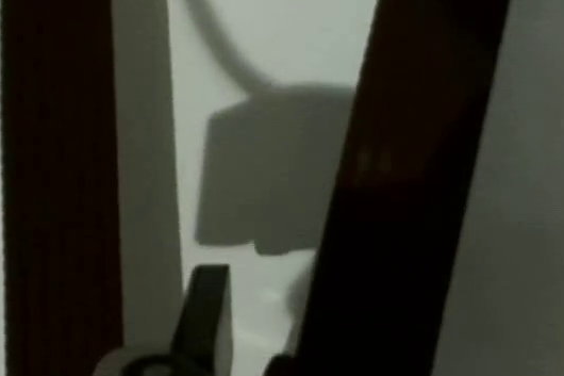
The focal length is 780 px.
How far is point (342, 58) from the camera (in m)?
0.207
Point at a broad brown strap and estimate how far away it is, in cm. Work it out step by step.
Location: (59, 114)
Edges: (2, 104), (114, 102)
Size in the image = sqrt((114 - 2)^2 + (104 - 102)^2) = 112 px
True size ≈ 2.4 cm
Distance = focal length * true size / size in the image = 780 * 2.4 / 112 = 16.7 cm
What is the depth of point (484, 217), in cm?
20.2
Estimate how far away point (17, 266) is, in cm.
16.4
